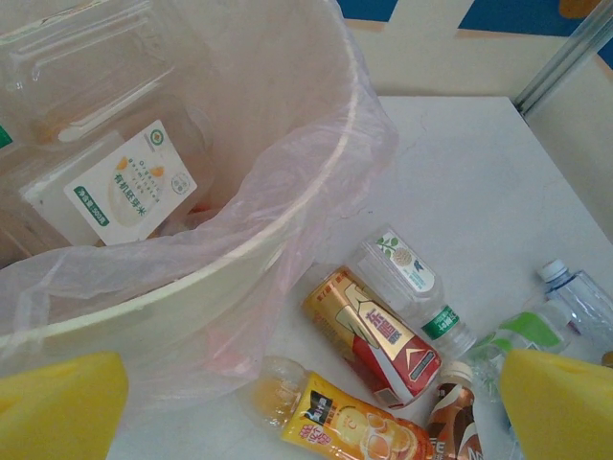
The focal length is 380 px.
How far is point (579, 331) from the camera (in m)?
0.48
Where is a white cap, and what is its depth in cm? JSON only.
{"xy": [552, 268], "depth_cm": 49.6}
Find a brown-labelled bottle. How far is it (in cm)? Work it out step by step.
Location: (452, 428)
Endpoints: (431, 415), (472, 409)
Size in pixels = √((472 − 431)² + (415 − 409)²) = 41 px
Physical size ≈ 4.0 cm
Depth = focal length × physical size / size in pixels = 380 × 4.0 / 41 = 37.1 cm
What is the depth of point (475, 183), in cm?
59.5
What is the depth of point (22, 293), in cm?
9.0
